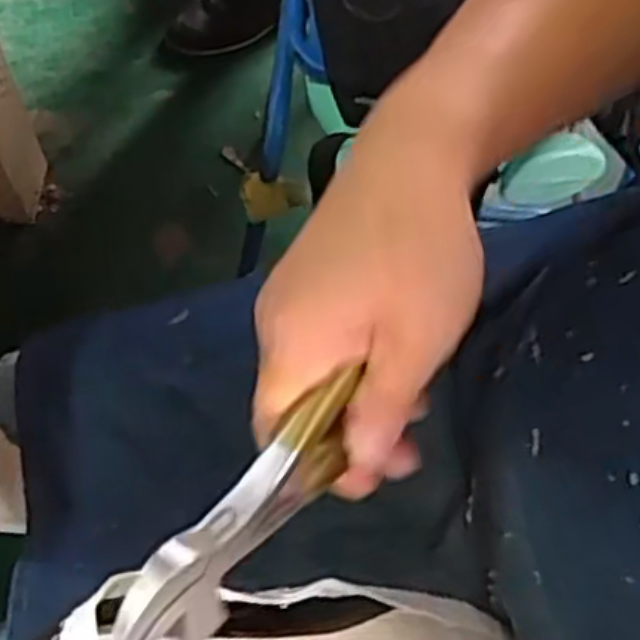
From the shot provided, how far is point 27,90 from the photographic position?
1242 mm

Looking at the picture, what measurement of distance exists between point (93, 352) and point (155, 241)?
65.2 cm

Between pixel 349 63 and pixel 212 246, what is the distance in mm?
580

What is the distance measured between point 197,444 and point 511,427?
0.194 m

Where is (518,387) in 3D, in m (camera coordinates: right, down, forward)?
(0.089, 0.029, 0.434)

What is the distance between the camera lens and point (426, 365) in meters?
0.330

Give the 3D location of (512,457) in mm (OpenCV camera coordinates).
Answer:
(83, 59, 423)

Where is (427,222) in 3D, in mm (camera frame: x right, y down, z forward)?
(36, -35, 316)

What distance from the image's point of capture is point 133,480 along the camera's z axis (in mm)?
535

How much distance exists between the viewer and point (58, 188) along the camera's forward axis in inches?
46.45

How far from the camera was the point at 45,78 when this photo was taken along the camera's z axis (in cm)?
126.3

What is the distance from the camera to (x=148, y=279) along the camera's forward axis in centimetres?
118.9

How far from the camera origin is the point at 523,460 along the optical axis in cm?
41.1

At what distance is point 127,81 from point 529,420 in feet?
3.373

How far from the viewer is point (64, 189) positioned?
1182mm

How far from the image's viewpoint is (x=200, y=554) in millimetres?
298
